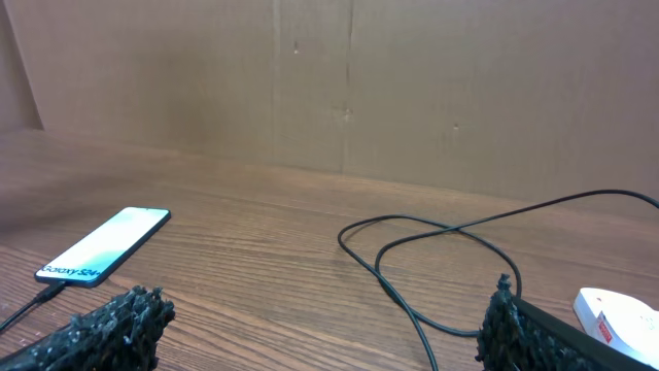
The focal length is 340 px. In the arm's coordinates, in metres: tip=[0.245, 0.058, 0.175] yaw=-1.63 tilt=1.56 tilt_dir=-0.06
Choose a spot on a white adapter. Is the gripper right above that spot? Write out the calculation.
White adapter: at (619, 319)
Spot straight below the gripper: below the image
Error right in the image: about 0.256 m
Error up in the image: about 0.139 m
Image right, in the arm's axes = (cos(yaw), sin(yaw)) = (cos(-1.63), sin(-1.63)) = (-0.059, -0.998)
Image up, in the arm's axes = (-sin(yaw), cos(yaw)) = (0.998, -0.059)
Move = error right * image right + error up * image up = 0.256 * (-0.059, -0.998) + 0.139 * (0.998, -0.059) = (0.124, -0.264) m
Target = tip + move = (0.245, 0.058) + (0.124, -0.264) = (0.369, -0.206) m
Length of the move = sqrt(0.124^2 + (-0.264)^2) = 0.292 m
Lined up (within 0.02 m)? 0.292 >= 0.02, so no
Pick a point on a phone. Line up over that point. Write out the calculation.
Phone: at (93, 258)
Spot straight below the gripper: below the image
Error right in the image: about -0.273 m
Error up in the image: about 0.243 m
Image right, in the arm's axes = (cos(yaw), sin(yaw)) = (cos(-1.63), sin(-1.63)) = (-0.059, -0.998)
Image up, in the arm's axes = (-sin(yaw), cos(yaw)) = (0.998, -0.059)
Move = error right * image right + error up * image up = -0.273 * (-0.059, -0.998) + 0.243 * (0.998, -0.059) = (0.259, 0.258) m
Target = tip + move = (0.245, 0.058) + (0.259, 0.258) = (0.504, 0.316) m
Length of the move = sqrt(0.259^2 + 0.258^2) = 0.366 m
Lined up to begin with (within 0.02 m)? 0.366 >= 0.02, so no
